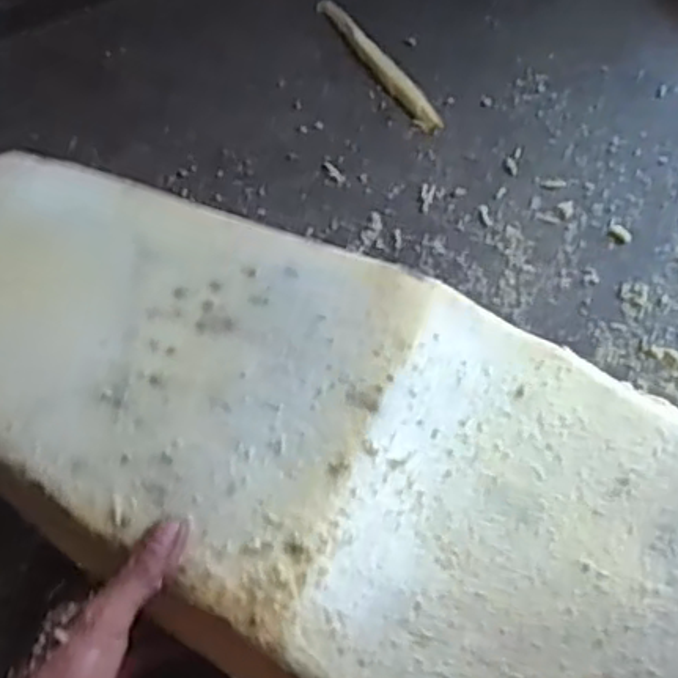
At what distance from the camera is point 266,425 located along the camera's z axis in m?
0.50

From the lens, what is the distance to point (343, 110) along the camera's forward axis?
772 mm

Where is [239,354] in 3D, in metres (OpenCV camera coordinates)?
(-0.056, 0.010, 0.517)

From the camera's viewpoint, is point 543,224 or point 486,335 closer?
point 486,335

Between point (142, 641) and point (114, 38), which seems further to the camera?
point (114, 38)

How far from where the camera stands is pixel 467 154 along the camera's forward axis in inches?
29.70

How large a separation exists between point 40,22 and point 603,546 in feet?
2.05

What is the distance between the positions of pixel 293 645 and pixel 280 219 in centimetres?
36.6

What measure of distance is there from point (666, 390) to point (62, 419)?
0.43 metres

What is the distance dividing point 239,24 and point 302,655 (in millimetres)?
544

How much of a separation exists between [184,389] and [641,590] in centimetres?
27.0

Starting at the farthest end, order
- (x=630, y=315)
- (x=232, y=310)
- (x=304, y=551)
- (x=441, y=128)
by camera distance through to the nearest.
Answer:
1. (x=441, y=128)
2. (x=630, y=315)
3. (x=232, y=310)
4. (x=304, y=551)

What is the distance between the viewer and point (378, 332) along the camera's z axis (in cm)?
52.5

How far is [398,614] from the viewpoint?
483 millimetres

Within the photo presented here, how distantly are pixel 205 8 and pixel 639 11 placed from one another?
0.37 metres

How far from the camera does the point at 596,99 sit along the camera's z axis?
0.78 metres

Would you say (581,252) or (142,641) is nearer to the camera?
(142,641)

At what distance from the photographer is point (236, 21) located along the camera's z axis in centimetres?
79.5

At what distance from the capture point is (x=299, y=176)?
0.74m

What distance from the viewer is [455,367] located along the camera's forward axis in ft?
1.76

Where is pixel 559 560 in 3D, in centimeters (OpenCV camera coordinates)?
(12.1, 12.2, 50.0)

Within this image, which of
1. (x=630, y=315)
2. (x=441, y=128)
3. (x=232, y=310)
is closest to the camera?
(x=232, y=310)

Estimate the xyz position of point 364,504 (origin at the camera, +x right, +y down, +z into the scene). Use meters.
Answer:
(0.013, 0.089, 0.492)
